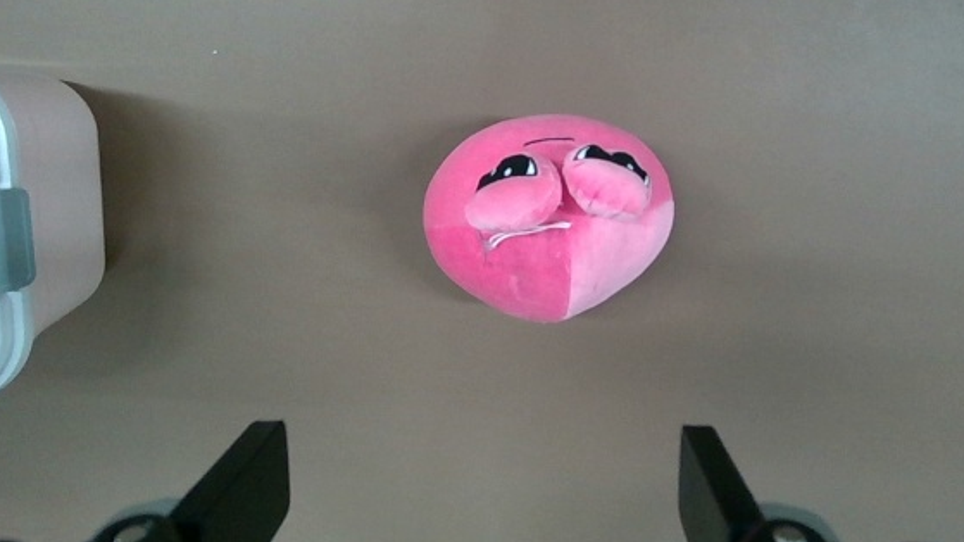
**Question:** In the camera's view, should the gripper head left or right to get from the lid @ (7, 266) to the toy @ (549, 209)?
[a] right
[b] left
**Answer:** a

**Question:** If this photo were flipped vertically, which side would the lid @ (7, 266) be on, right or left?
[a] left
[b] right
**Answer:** a

